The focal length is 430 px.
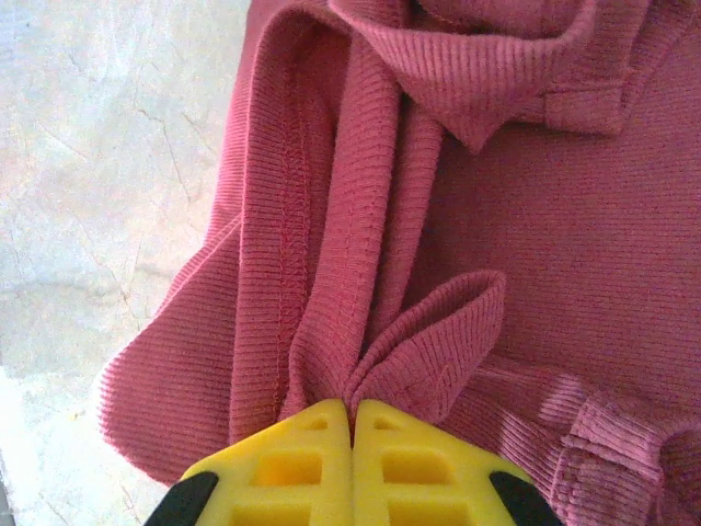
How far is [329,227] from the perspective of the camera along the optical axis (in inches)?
4.08

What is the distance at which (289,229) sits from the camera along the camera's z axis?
11.0cm

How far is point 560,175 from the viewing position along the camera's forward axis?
135mm

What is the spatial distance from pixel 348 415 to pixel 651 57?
0.13 metres

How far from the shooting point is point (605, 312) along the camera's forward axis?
0.12 meters

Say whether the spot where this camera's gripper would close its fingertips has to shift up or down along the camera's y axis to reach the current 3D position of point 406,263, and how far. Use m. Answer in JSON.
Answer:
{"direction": "up", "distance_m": 0.035}

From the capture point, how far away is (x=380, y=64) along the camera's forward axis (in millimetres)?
100

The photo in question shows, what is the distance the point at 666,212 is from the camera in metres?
0.12

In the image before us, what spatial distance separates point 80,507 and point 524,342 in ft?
0.79

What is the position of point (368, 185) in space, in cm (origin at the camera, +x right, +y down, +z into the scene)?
(0.5, -1.8, 9.9)

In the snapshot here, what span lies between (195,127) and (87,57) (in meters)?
0.15

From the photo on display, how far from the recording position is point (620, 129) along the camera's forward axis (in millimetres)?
127

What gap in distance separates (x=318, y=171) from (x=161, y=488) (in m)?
0.17

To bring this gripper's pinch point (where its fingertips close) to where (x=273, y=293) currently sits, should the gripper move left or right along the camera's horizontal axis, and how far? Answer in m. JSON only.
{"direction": "left", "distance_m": 0.019}

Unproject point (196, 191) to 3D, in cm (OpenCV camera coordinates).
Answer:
(-7.7, -3.8, 22.3)

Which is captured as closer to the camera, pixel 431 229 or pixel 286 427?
pixel 286 427

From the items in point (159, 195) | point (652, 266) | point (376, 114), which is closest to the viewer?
point (376, 114)

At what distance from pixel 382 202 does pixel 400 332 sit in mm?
30

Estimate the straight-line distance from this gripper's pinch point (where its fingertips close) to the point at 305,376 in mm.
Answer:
16

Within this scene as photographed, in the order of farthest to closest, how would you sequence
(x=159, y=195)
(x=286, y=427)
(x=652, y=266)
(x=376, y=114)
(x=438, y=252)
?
(x=159, y=195)
(x=438, y=252)
(x=652, y=266)
(x=376, y=114)
(x=286, y=427)

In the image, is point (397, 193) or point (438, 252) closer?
point (397, 193)

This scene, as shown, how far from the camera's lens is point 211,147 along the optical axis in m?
0.22

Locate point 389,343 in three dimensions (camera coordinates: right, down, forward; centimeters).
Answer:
(1.0, 1.8, 9.8)

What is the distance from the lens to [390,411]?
0.08 metres

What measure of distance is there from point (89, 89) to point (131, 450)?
0.28 meters

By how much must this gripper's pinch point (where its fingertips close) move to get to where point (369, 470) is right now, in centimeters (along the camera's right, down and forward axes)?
(0.2, -0.4, -2.9)

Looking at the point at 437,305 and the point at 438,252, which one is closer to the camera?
the point at 437,305
